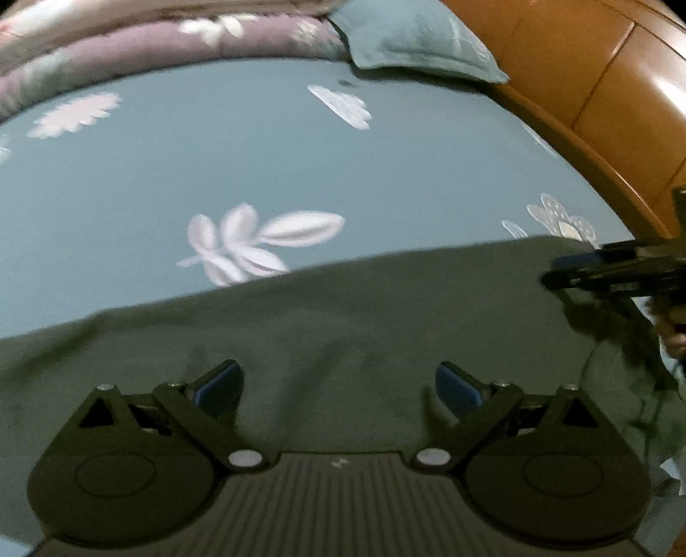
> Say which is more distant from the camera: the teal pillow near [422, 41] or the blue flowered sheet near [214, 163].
The teal pillow.
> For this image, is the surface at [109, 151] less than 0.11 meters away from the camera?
No.
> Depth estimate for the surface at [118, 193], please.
21.5 centimeters.
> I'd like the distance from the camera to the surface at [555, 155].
53.2 centimeters.
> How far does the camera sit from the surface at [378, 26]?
45.3 centimeters.
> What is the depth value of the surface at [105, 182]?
21.9 centimeters.
